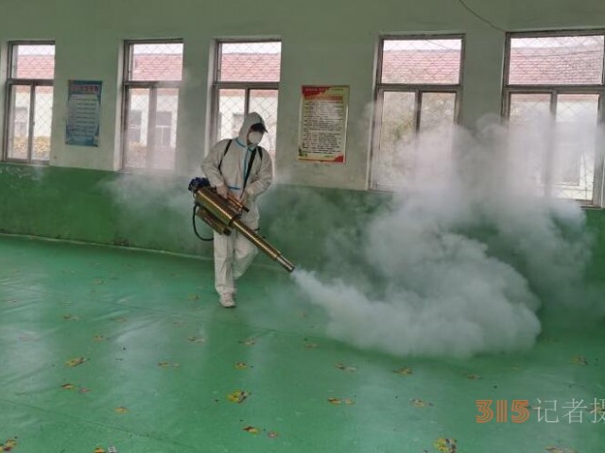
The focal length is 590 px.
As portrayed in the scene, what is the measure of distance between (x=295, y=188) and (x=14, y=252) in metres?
3.52

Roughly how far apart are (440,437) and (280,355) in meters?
1.43

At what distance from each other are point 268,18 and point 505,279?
398 centimetres

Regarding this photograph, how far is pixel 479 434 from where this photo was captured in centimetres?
283

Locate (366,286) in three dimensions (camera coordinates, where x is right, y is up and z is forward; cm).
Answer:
(67, -63, 619)

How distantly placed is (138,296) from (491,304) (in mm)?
3067

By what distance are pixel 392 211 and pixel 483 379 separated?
9.66ft

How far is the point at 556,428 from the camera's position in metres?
2.92

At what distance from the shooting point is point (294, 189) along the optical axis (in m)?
6.87

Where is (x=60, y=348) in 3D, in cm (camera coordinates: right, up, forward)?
(-155, -79, 386)

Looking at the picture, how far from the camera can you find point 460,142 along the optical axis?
603 centimetres

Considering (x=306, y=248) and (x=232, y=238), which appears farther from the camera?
(x=306, y=248)

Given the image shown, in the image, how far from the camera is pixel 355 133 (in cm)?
653

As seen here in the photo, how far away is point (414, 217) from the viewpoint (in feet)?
20.1

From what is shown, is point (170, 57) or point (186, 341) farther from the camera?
point (170, 57)

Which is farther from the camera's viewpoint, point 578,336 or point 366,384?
point 578,336

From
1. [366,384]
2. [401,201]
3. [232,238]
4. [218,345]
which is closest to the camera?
[366,384]

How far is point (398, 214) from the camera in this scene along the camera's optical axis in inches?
248

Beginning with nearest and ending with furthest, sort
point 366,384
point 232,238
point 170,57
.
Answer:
point 366,384, point 232,238, point 170,57

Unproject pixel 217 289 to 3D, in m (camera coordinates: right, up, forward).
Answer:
(-0.75, -0.56, 5.27)

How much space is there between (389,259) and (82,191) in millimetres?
4392

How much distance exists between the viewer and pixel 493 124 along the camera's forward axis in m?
5.92

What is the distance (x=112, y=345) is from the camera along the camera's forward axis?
3.97 meters
